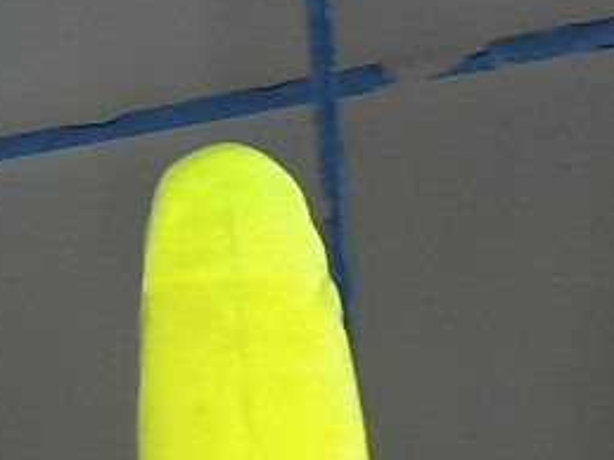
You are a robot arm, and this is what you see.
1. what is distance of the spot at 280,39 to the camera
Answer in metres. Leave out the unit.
0.412
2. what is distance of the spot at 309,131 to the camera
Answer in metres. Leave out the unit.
0.403
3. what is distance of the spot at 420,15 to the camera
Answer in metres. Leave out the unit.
0.392
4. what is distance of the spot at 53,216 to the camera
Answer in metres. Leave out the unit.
0.442
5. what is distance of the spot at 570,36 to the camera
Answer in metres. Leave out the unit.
0.372
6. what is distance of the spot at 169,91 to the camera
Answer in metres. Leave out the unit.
0.428
